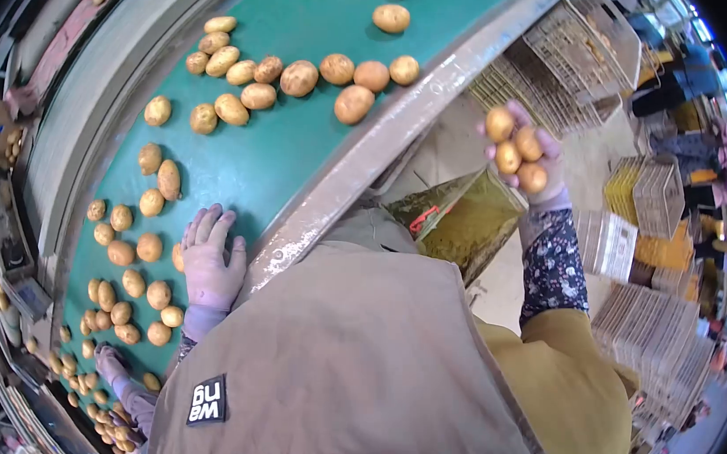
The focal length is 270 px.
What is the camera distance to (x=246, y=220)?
0.380 m

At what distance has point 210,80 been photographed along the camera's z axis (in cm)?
35.6

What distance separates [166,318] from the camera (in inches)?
13.73

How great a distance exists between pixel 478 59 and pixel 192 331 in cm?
54.3

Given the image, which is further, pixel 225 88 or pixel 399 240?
pixel 399 240

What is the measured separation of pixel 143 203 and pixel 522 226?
575 millimetres

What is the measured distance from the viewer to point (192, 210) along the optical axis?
374 millimetres

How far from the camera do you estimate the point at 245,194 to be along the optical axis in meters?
0.381

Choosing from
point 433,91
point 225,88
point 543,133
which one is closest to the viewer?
point 543,133

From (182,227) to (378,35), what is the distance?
17.36 inches

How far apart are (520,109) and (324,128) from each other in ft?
0.894

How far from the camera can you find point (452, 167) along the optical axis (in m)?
1.311

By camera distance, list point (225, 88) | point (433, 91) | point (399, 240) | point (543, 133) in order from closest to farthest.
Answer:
point (543, 133) → point (433, 91) → point (225, 88) → point (399, 240)

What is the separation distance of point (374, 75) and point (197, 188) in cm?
31.7

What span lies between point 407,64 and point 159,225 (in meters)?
0.467

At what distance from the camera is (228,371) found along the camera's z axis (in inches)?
6.53

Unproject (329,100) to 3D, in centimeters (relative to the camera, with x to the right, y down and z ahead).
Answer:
(-4.7, -18.7, 37.1)

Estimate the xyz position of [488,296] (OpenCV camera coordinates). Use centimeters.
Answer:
(64.5, 34.6, 127.0)

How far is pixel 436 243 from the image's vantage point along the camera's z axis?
3.186ft

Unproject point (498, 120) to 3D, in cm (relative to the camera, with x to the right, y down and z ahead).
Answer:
(16.8, -13.5, 29.2)

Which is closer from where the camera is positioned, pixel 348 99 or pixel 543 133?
pixel 543 133

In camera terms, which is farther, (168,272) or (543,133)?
(168,272)

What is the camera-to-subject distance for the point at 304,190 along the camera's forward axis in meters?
0.381
